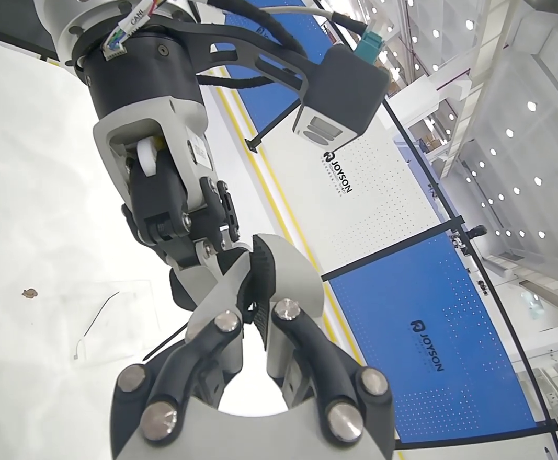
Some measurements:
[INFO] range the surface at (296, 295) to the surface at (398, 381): 6 ft
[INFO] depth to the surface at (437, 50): 10 ft
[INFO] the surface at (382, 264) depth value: 5 ft
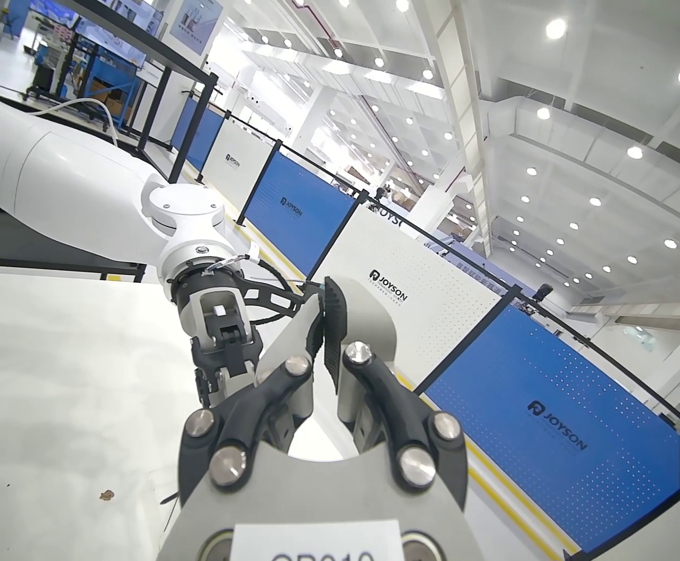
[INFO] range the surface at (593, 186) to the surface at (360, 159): 11 ft
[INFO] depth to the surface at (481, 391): 4 ft
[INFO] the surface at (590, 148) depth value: 8 ft
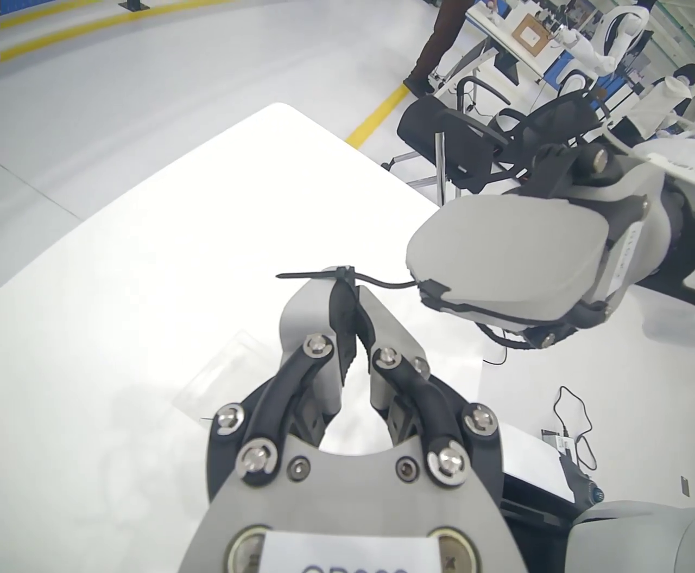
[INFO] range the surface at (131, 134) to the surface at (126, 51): 2 ft
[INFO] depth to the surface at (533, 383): 5 ft
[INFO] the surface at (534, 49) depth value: 5 ft
